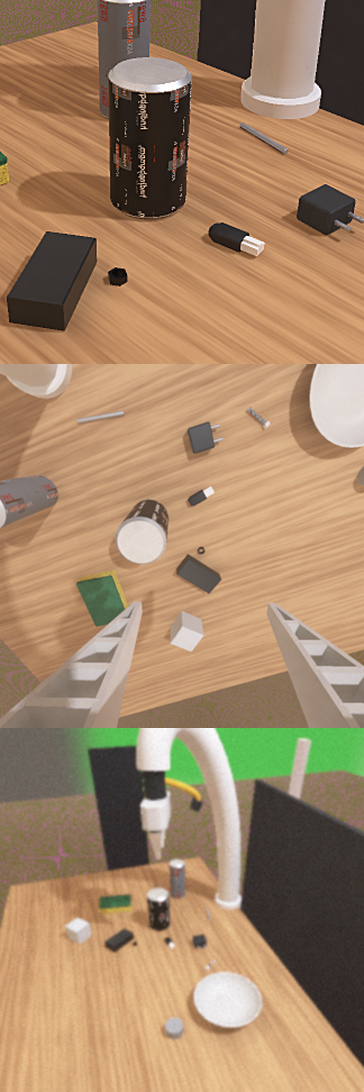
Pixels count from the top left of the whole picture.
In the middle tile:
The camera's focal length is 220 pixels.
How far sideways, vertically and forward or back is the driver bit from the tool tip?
5.5 inches to the left, 5.0 inches up and 10.7 inches forward
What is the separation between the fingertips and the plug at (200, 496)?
10.6 inches
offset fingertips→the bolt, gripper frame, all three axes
3.8 inches to the right, 4.9 inches up and 11.2 inches forward
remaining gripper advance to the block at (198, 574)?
10.0 inches
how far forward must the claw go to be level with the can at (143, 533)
6.1 inches
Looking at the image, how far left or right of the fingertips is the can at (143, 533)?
2.6 inches to the left
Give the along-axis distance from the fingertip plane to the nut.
10.8 inches
